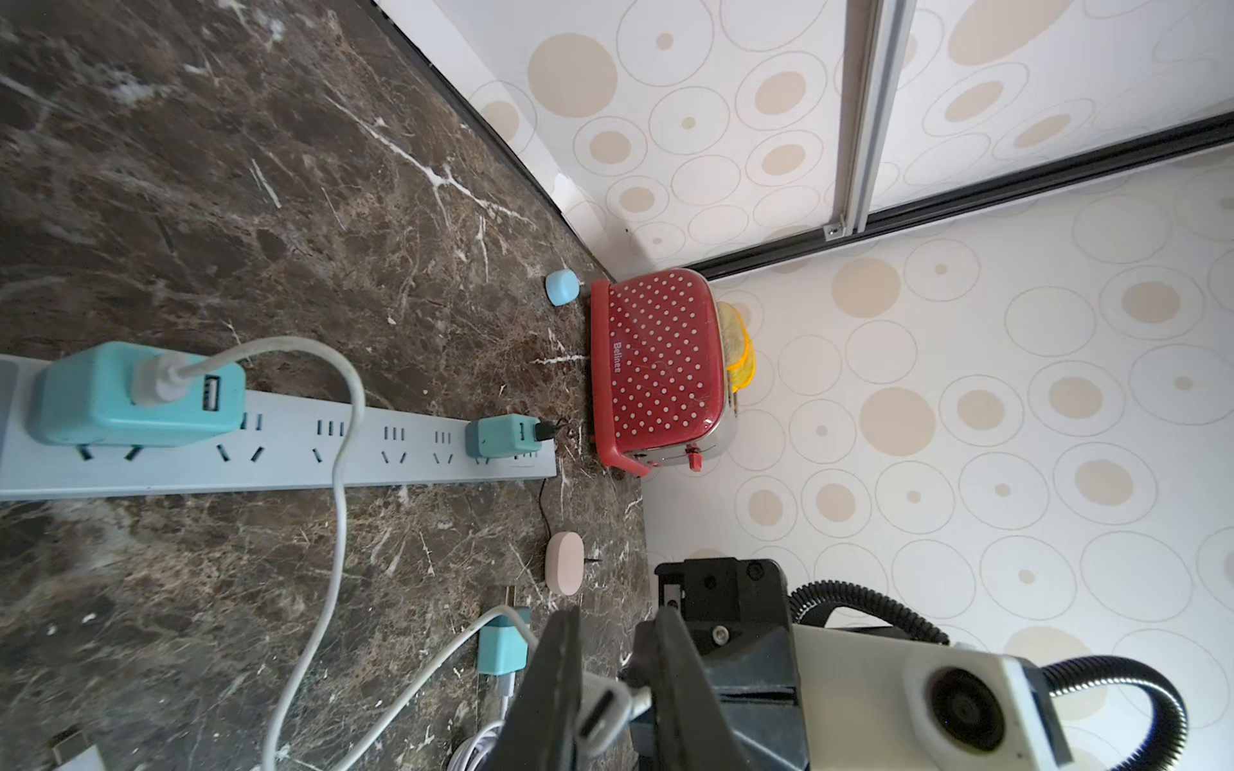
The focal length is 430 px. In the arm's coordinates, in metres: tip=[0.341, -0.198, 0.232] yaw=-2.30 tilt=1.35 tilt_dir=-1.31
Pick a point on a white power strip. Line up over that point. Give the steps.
White power strip: pixel (280, 451)
Where the gripper would land: (98, 628)
Gap right in the picture ≈ 0.025 m
Gap up in the picture ≈ 0.073 m
Picture right, in the arm's axes = (cos(yaw), sin(yaw)) = (cos(-2.30), sin(-2.30)) = (-0.666, -0.746)
Picture up, in the arm's axes = (-sin(yaw), cos(yaw)) = (0.746, -0.666)
Move = gap right * picture right + gap up * picture up = 0.025 * (-0.666, -0.746) + 0.073 * (0.746, -0.666) = (0.038, -0.067) m
Target = tip + move = (0.341, -0.198) + (0.038, -0.067) = (0.379, -0.265) m
Length of the move = sqrt(0.038^2 + (-0.067)^2) = 0.077 m
Lined up before the move (within 0.02 m)? 0.077 >= 0.02, so no
